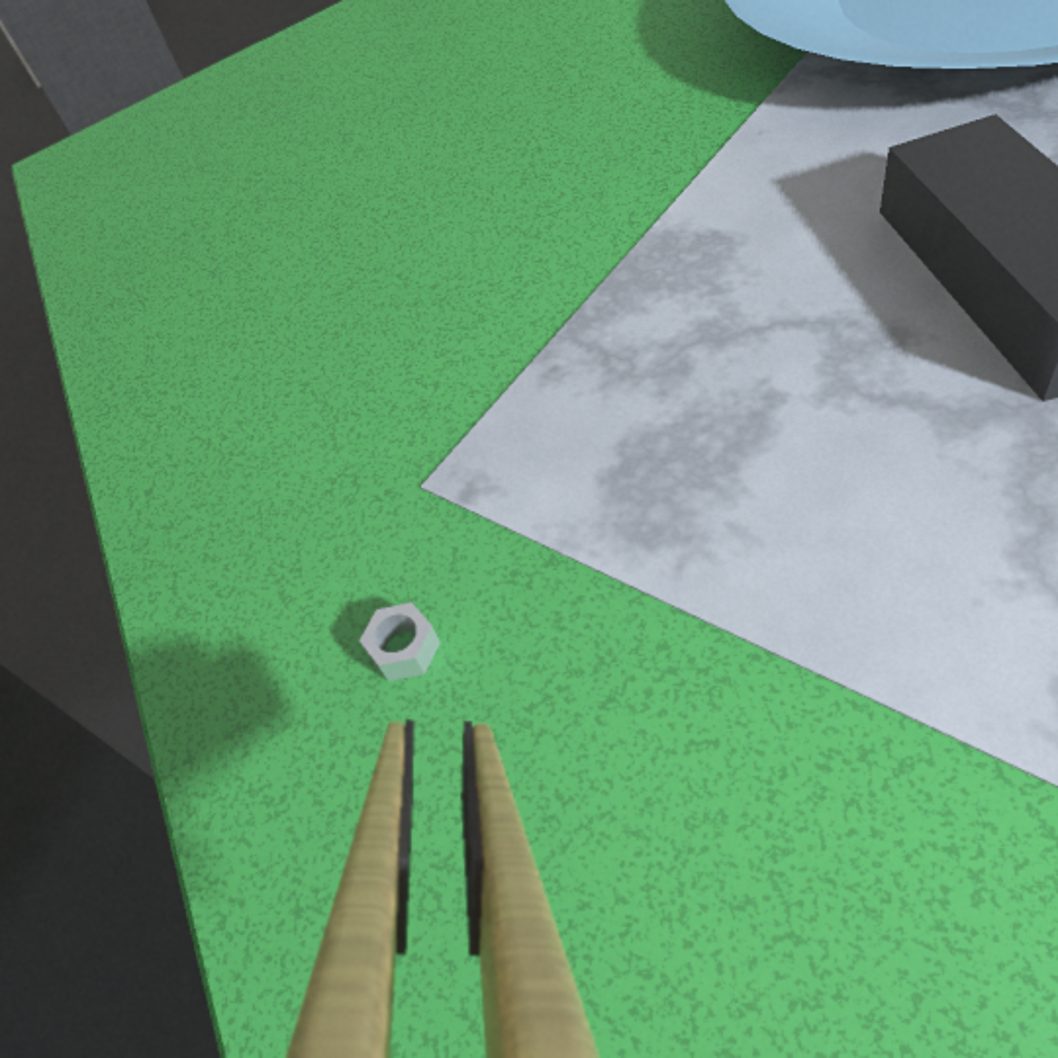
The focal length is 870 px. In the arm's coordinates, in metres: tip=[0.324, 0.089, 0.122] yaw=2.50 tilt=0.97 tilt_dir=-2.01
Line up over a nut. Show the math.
Nut: at (392, 627)
Where the gripper would land, going straight down: (494, 846)
Offset right in the image ~ -0.023 m
Offset up in the image ~ 0.055 m
Image right, in the arm's axes = (cos(yaw), sin(yaw)) = (cos(2.50), sin(2.50)) = (-0.801, 0.598)
Image up, in the arm's axes = (-sin(yaw), cos(yaw)) = (-0.598, -0.801)
Move = offset right * image right + offset up * image up = -0.023 * (-0.801, 0.598) + 0.055 * (-0.598, -0.801) = (-0.014, -0.058) m
Goal = tip + move = (0.324, 0.089) + (-0.014, -0.058) = (0.310, 0.031) m
Distance to move = sqrt((-0.014)**2 + (-0.058)**2) = 0.060 m
Lined up before moving (within 0.02 m)? 0.060 >= 0.02, so no
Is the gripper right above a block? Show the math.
Block: at (1017, 251)
Where the gripper would land, going straight down: (494, 846)
Offset right in the image ~ 0.139 m
Offset up in the image ~ 0.128 m
Image right, in the arm's axes = (cos(yaw), sin(yaw)) = (cos(2.50), sin(2.50)) = (-0.801, 0.598)
Image up, in the arm's axes = (-sin(yaw), cos(yaw)) = (-0.598, -0.801)
Move = offset right * image right + offset up * image up = 0.139 * (-0.801, 0.598) + 0.128 * (-0.598, -0.801) = (-0.188, -0.019) m
Goal = tip + move = (0.324, 0.089) + (-0.188, -0.019) = (0.136, 0.070) m
Distance to move = sqrt((-0.188)**2 + (-0.019)**2) = 0.189 m
Lined up (within 0.02 m)? 0.189 >= 0.02, so no
